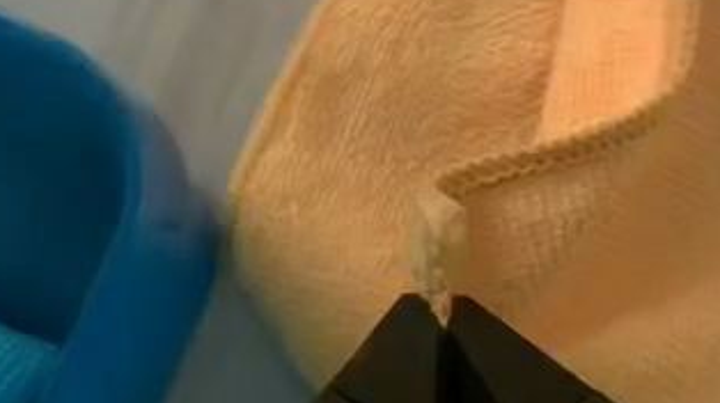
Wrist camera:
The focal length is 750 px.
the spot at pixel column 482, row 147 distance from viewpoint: 13.8 centimeters
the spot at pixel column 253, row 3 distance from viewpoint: 15.2 centimeters
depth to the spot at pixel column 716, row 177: 13.6 centimeters
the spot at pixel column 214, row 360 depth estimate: 14.4 centimeters
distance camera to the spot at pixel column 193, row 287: 13.0 centimeters
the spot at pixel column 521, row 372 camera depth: 7.8 centimeters
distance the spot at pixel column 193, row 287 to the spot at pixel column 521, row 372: 6.9 centimeters
